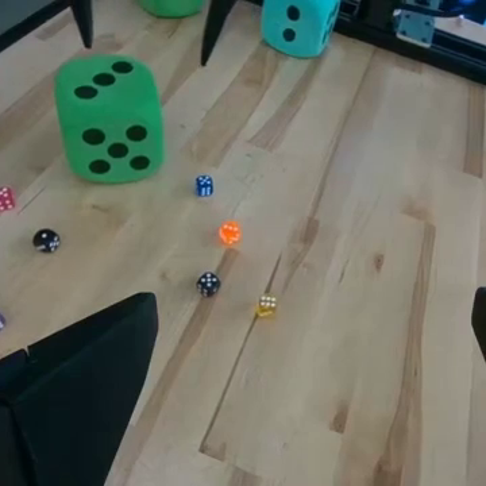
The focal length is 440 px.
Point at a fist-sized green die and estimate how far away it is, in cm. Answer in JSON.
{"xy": [107, 100], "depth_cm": 33.7}
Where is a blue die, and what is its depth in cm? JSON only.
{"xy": [203, 181], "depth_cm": 39.3}
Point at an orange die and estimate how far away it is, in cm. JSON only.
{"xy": [230, 230], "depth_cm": 36.9}
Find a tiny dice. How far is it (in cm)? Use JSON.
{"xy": [3, 195], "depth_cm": 34.7}
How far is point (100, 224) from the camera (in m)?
0.362
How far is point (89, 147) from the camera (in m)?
0.350
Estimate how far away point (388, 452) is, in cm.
29.8
